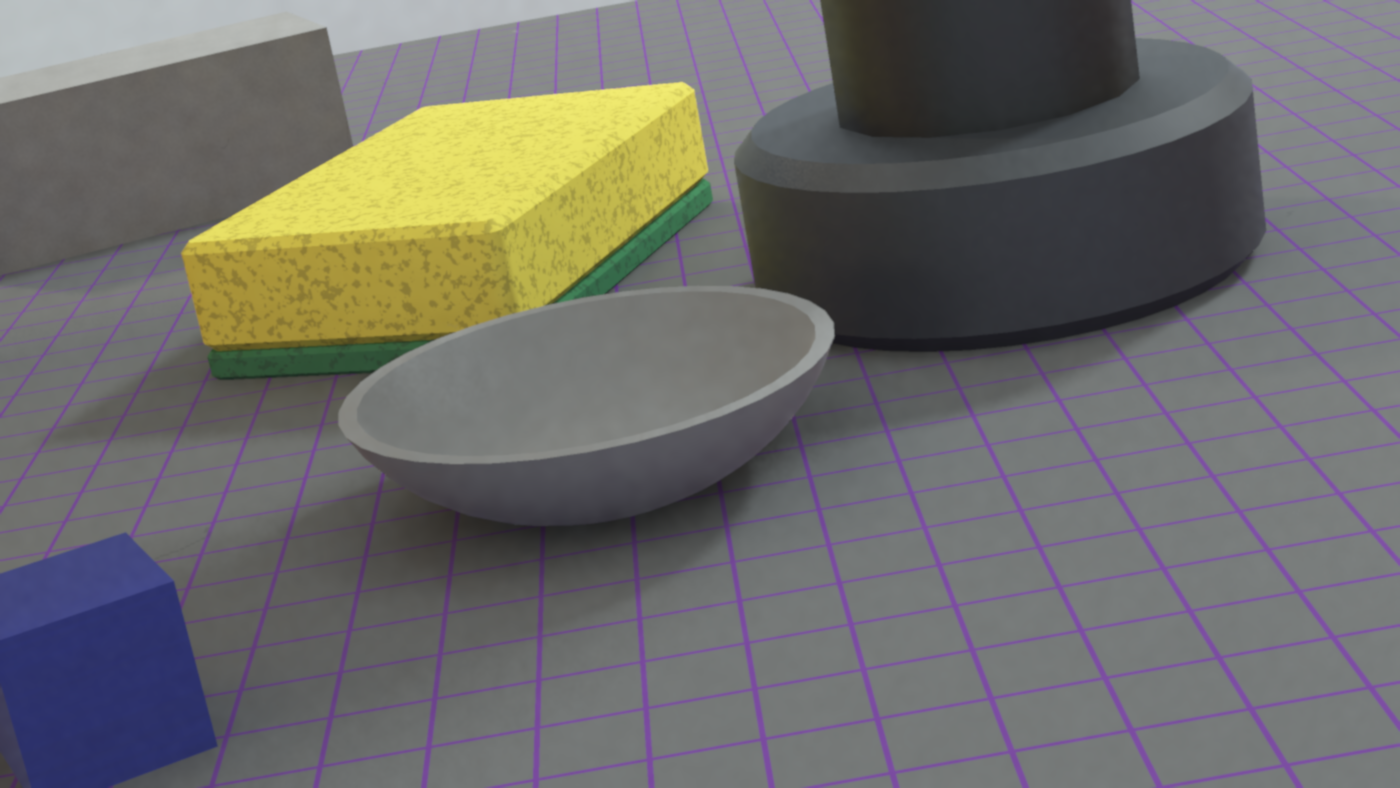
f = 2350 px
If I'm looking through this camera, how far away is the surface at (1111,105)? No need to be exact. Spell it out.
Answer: forty-two centimetres
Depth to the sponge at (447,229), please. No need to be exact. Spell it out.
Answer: forty-five centimetres
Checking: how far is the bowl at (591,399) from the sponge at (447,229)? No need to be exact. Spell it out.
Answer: six centimetres
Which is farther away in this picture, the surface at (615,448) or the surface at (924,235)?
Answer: the surface at (924,235)
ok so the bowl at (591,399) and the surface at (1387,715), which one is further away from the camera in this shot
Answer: the bowl at (591,399)
